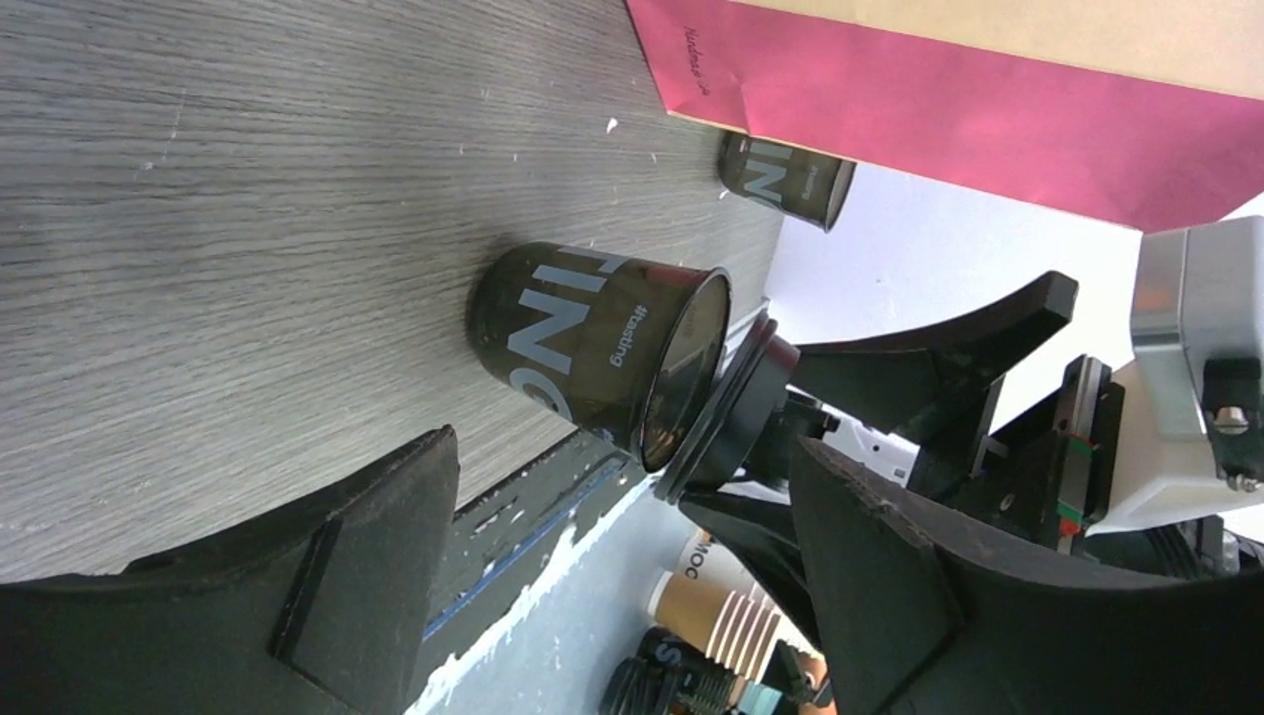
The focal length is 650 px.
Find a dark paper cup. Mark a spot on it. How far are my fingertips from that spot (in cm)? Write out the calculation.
Where the fingertips would meet: at (621, 438), depth ≈ 14.9 cm
Dark paper cup: at (598, 326), depth ≈ 23.9 cm
Forward = object depth - fingertip depth = 23.9 - 14.9 = 9.0 cm
Right of the fingertips ≈ -1.0 cm
Down from the fingertips ≈ -3.0 cm
Total distance = sqrt(forward^2 + right^2 + down^2) = sqrt(9.0^2 + (-1.0)^2 + (-3.0)^2) = 9.5 cm
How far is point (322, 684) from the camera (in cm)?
8.2
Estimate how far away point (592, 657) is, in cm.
66.0
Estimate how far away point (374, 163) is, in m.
0.20
